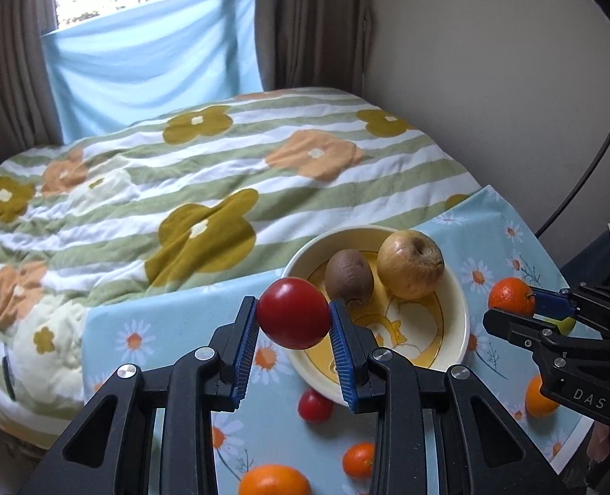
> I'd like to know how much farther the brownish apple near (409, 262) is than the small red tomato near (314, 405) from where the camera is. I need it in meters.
The depth of the brownish apple near (409, 262) exceeds that of the small red tomato near (314, 405) by 0.039 metres.
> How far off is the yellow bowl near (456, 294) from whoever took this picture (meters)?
Along the camera's viewing axis, the yellow bowl near (456, 294) is 0.254 metres out.
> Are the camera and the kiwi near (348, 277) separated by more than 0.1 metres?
Yes
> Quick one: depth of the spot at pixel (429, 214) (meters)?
Measured from the camera, the spot at pixel (429, 214) is 0.614 metres away.
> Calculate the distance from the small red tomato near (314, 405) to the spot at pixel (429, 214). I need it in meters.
A string stretched from the small red tomato near (314, 405) to the spot at pixel (429, 214) would measure 0.564 metres.
